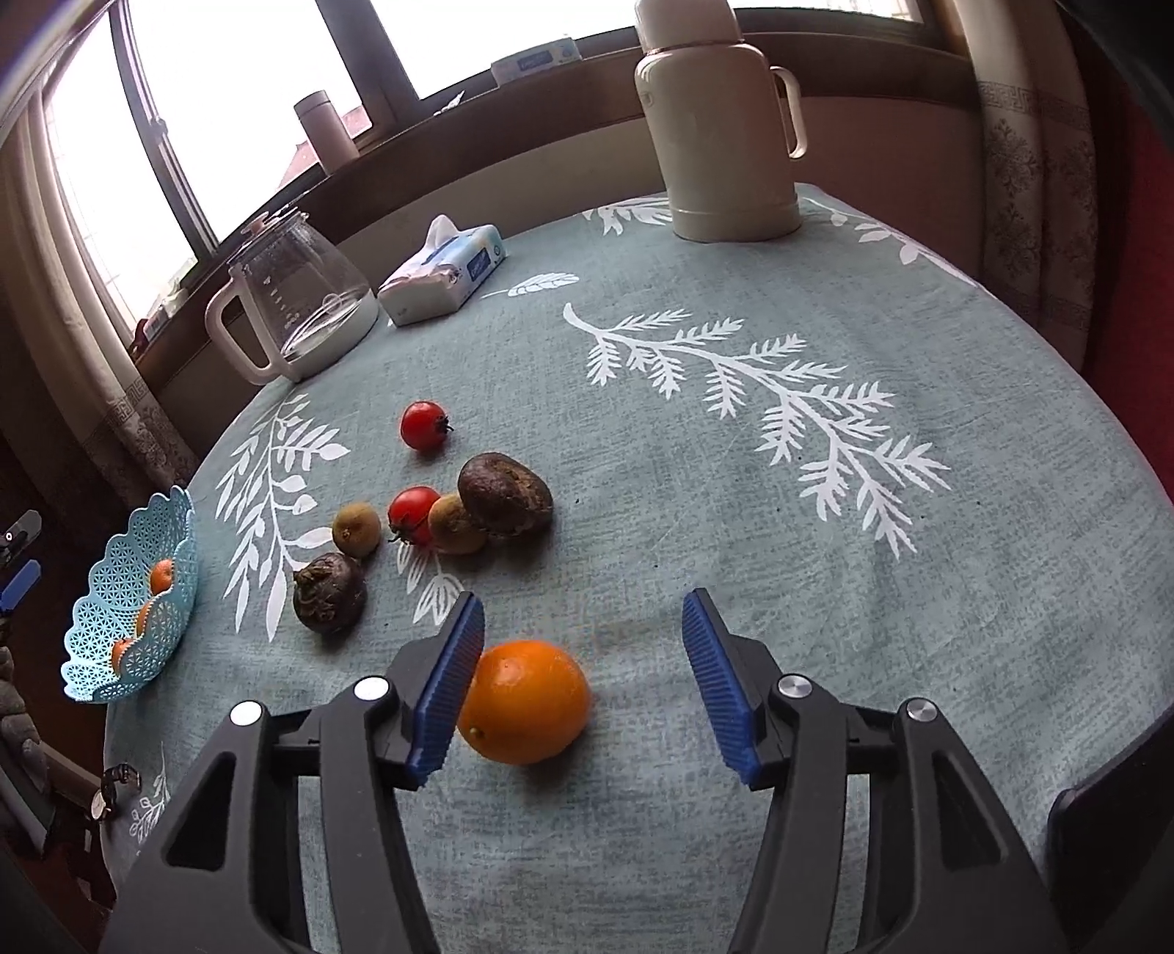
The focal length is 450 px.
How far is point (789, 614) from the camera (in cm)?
13.2
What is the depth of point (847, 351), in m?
0.20
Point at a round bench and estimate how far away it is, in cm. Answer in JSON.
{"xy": [844, 588], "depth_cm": 12.9}
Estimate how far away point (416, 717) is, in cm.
7.1
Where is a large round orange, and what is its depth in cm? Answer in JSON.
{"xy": [527, 701], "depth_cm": 11.0}
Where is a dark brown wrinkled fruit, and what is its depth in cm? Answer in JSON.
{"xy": [505, 494], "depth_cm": 16.8}
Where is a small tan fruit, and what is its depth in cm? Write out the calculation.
Pixel: (456, 523)
Endpoints: (434, 503), (470, 554)
Size in the image = √((470 − 434)² + (554 − 503)²) = 62 px
True size ≈ 2.7 cm
Depth = focal length × true size / size in the image = 450 × 2.7 / 62 = 19.6 cm
